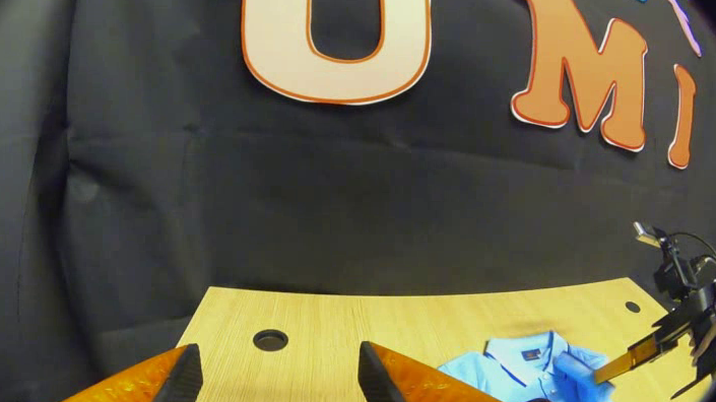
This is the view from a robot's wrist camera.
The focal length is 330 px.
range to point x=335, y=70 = 45.5 centimeters
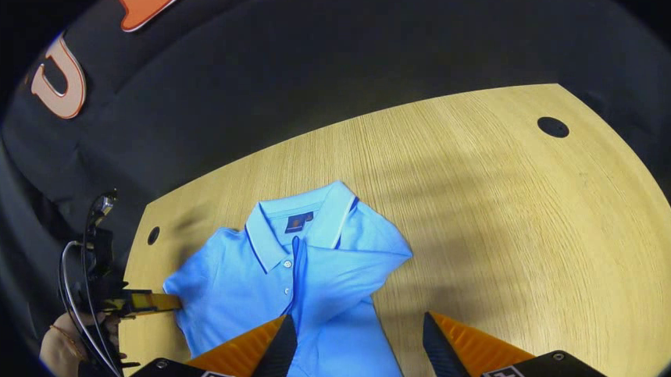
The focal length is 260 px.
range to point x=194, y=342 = 25.5 centimeters
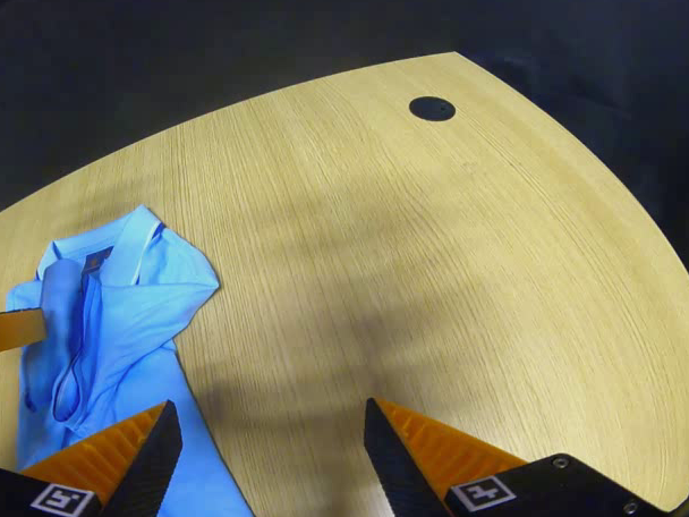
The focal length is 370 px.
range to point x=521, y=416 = 19.9 centimeters
